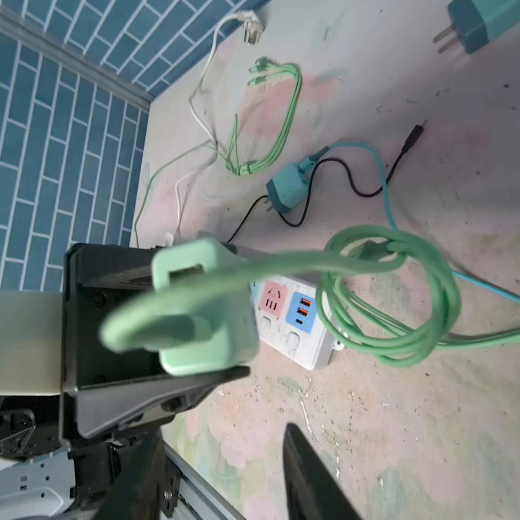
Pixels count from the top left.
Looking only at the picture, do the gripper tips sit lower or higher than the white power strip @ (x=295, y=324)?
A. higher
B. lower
B. lower

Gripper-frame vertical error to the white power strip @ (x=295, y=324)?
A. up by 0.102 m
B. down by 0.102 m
B. down by 0.102 m

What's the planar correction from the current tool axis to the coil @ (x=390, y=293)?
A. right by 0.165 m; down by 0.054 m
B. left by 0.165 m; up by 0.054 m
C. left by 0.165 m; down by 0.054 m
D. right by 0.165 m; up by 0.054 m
A. right by 0.165 m; down by 0.054 m

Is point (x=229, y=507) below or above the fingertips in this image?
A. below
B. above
A. below

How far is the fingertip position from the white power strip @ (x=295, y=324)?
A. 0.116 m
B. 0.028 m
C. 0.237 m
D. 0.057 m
C. 0.237 m

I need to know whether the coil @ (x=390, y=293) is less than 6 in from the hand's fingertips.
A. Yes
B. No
B. No

